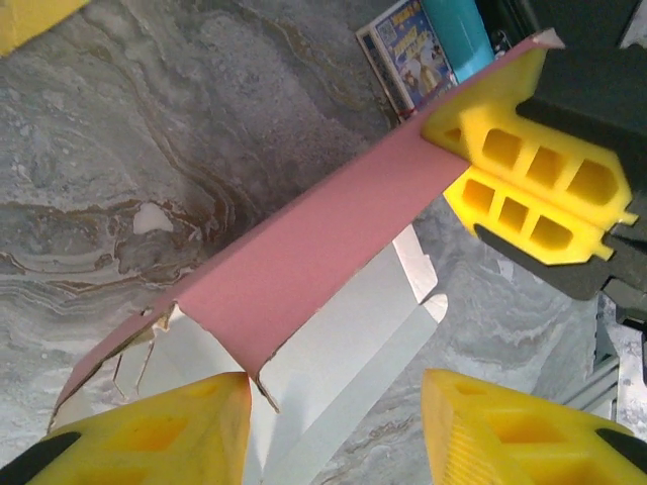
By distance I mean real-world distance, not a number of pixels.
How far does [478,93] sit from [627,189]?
47 mm

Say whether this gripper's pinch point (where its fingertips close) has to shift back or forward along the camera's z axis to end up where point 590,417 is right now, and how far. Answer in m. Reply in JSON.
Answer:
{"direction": "back", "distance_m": 0.027}

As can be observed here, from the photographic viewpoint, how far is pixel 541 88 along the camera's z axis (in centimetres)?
9.9

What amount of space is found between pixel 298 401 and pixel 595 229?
0.812ft

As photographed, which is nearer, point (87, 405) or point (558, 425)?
point (558, 425)

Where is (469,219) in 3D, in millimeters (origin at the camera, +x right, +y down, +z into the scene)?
(47, -8, 132)

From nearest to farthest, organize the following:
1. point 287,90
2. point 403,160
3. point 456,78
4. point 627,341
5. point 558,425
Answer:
point 558,425, point 403,160, point 287,90, point 456,78, point 627,341

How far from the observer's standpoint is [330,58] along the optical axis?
0.285m

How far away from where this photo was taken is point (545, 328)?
49.6 centimetres

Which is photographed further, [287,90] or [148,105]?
[287,90]

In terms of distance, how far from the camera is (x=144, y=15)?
216 millimetres

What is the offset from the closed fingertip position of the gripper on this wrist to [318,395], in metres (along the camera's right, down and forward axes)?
(-0.009, 0.083, 0.212)

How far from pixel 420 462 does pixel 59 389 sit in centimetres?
32.2

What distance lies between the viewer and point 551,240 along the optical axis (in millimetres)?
113

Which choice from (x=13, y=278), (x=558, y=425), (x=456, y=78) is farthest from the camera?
(x=456, y=78)

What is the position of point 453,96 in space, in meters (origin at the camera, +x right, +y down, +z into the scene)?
(0.041, -0.049, 0.131)

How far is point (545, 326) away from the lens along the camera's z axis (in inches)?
19.51

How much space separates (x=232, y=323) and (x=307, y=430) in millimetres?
246

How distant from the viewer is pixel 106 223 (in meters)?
0.217

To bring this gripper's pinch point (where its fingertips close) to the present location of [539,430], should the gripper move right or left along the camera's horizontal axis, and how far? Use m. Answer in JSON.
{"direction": "right", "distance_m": 0.035}

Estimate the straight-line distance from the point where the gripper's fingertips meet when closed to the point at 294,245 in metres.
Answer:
0.036

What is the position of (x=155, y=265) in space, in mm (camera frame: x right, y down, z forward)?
(-102, 13, 233)

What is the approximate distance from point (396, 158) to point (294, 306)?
0.193 ft

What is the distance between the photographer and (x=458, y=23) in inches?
11.79

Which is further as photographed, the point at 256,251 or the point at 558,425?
the point at 256,251

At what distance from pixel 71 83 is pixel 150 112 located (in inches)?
1.53

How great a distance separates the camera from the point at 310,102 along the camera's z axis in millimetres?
280
